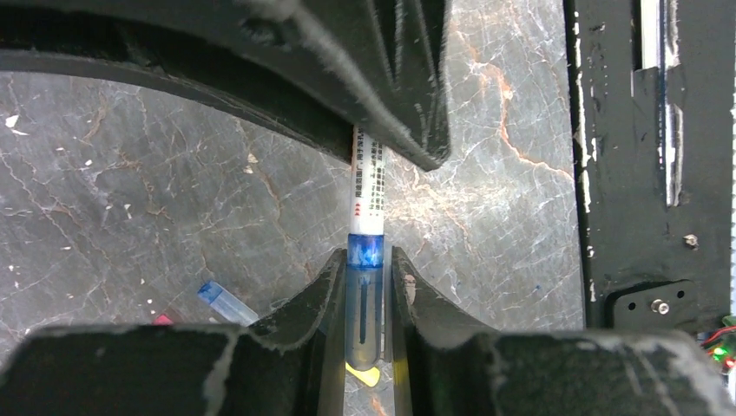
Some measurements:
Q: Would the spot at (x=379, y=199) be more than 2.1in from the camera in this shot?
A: yes
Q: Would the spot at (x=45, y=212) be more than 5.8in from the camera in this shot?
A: yes
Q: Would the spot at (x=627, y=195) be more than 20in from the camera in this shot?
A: no
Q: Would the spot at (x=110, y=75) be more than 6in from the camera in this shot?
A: no
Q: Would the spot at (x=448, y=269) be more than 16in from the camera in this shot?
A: no
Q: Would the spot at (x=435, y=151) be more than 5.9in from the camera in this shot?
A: no
